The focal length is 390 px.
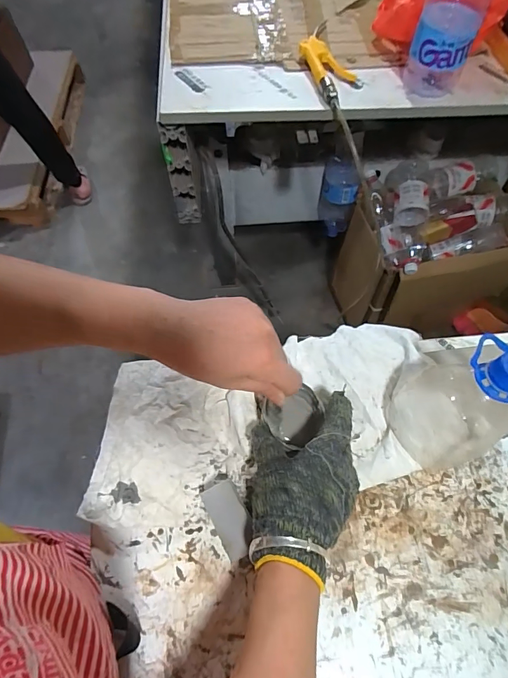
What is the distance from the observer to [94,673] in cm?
22.3

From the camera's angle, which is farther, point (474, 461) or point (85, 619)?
point (474, 461)

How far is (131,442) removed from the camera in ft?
1.357

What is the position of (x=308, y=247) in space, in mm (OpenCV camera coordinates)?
(254, -396, 1852)

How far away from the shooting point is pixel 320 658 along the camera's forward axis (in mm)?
310

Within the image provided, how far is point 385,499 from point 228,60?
89.2 centimetres

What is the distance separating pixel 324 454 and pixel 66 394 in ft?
4.601

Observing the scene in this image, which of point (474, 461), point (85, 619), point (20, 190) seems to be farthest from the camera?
point (20, 190)

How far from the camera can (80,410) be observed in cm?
144.5

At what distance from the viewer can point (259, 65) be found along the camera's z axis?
2.842 ft

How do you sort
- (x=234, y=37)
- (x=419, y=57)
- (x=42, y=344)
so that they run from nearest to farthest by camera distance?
1. (x=42, y=344)
2. (x=419, y=57)
3. (x=234, y=37)

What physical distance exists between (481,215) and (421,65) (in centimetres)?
52.6

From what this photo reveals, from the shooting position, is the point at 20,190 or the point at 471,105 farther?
the point at 20,190

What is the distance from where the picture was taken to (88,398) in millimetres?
1470

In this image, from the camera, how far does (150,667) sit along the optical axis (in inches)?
12.12

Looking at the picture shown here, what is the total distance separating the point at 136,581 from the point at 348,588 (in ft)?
0.645

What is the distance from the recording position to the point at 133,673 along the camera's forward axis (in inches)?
12.04

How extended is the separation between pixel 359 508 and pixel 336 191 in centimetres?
104.1

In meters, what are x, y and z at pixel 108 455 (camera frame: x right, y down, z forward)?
(-0.154, 0.127, 0.410)

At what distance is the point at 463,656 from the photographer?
30.9 cm

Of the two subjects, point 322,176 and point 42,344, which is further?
point 322,176

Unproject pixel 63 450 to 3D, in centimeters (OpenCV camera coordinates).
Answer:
(-66.7, 40.3, 137.2)

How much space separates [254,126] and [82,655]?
4.177ft
